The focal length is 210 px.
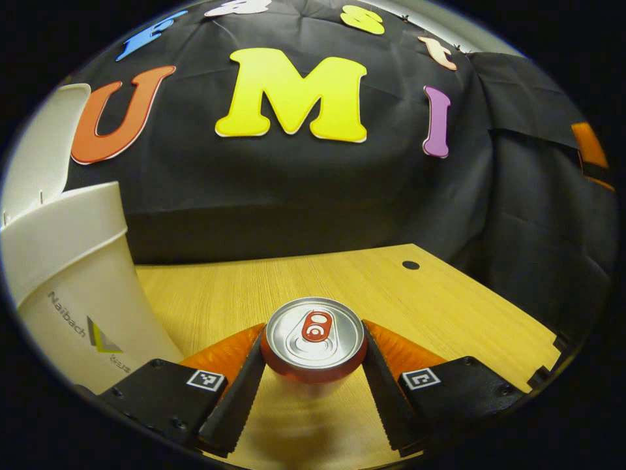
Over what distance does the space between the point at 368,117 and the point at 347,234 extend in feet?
1.184

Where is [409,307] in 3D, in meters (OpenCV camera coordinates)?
(0.192, 0.163, 0.363)

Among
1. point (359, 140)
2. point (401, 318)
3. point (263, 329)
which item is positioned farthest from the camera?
point (359, 140)

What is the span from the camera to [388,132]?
1.524ft

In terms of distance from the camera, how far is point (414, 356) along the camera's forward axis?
0.281ft

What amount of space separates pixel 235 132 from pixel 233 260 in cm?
33.1

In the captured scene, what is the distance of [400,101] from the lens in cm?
43.7

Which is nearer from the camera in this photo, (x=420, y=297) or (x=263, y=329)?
(x=263, y=329)

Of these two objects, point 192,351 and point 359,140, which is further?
point 359,140

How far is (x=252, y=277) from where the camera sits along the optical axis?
1.469ft

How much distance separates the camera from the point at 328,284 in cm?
43.8

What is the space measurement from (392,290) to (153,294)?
0.533 m

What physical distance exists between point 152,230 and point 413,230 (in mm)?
733

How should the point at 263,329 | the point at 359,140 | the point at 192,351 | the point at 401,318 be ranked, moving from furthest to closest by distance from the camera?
the point at 359,140 > the point at 401,318 > the point at 192,351 > the point at 263,329

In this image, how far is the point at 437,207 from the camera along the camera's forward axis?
613 millimetres

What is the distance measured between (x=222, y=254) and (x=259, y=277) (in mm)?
108

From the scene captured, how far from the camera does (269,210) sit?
0.449 metres

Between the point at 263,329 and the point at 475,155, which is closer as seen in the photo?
the point at 263,329

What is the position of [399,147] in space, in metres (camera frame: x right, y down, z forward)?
(0.233, -0.271, 0.488)

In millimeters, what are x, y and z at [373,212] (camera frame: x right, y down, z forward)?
(164, -70, 549)

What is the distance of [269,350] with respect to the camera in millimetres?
106

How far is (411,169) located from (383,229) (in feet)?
0.723

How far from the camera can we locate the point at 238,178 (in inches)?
15.54
